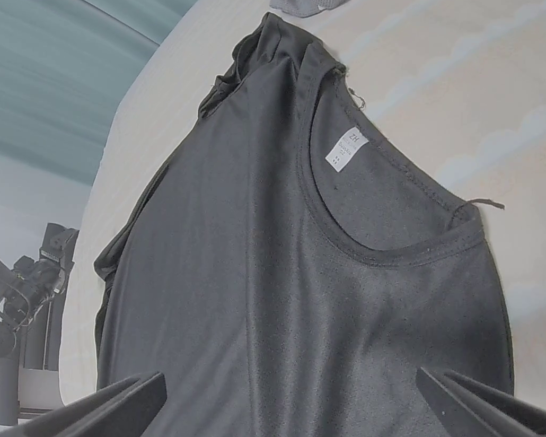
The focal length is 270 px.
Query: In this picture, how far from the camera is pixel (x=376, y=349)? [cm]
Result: 13.2 cm
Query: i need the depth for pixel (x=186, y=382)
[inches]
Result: 9.1 in
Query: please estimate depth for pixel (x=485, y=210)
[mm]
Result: 117 mm
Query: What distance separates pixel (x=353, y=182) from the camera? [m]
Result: 0.178 m
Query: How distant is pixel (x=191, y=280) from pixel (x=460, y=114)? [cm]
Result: 27.0 cm
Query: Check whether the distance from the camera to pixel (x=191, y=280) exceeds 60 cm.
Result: no
